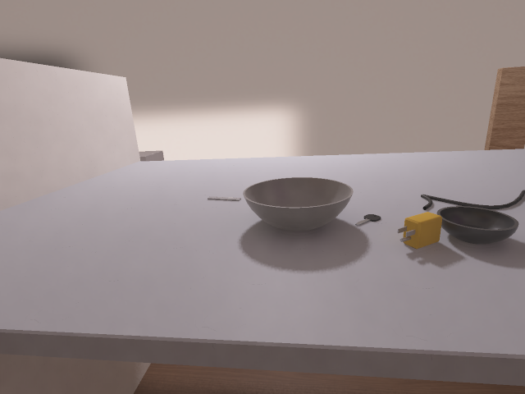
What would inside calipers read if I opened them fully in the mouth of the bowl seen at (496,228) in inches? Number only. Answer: 3
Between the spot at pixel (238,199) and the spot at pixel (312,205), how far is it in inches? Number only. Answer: 7
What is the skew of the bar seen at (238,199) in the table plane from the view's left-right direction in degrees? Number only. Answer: 18
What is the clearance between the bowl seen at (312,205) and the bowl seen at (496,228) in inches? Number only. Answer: 5
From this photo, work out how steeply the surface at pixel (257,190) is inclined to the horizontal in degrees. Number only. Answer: 66
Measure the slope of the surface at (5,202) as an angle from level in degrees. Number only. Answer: 90
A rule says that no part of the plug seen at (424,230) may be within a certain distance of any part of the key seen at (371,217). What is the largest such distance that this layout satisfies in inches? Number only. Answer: 3
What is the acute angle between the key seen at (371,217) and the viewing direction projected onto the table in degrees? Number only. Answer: 55
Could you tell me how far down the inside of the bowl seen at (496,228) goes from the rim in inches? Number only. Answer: 1
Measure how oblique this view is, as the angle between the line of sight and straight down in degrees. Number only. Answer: 73
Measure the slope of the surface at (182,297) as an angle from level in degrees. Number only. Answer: 0
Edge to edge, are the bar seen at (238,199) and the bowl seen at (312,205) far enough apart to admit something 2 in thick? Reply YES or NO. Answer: YES
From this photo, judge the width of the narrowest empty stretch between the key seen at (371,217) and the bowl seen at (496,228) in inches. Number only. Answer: 3
